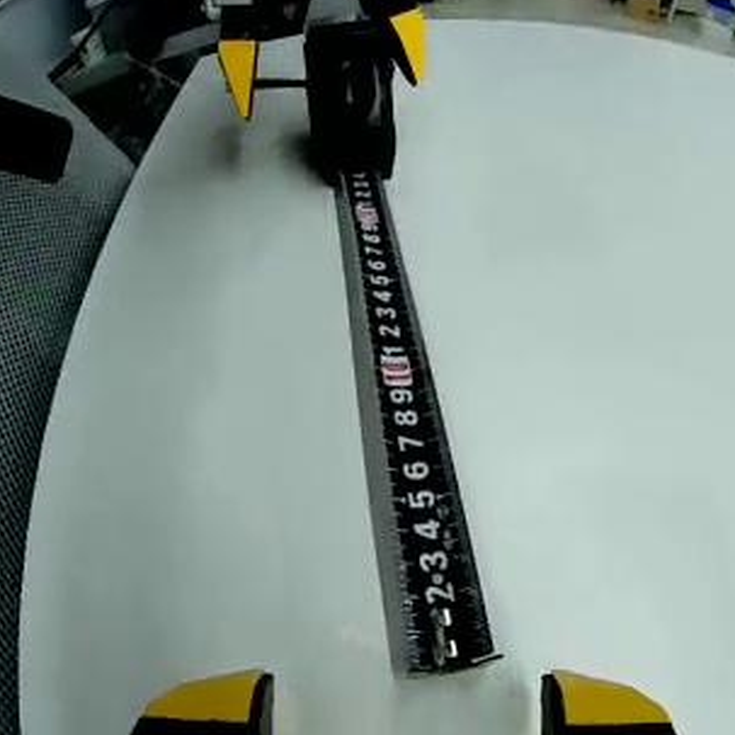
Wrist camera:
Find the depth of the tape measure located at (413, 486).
164 millimeters.
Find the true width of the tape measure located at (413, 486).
27 millimeters.
